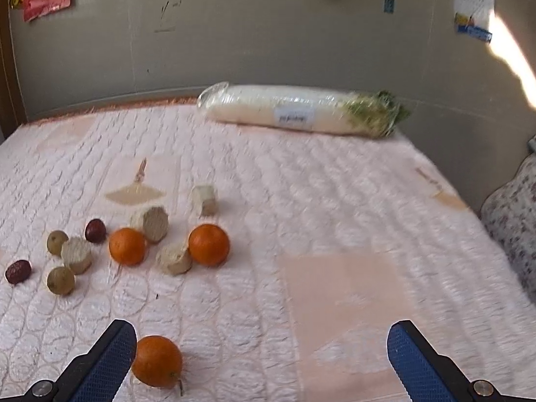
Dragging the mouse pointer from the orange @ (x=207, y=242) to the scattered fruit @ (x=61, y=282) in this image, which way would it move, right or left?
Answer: left
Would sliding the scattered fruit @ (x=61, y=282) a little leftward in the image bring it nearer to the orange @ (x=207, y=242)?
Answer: no
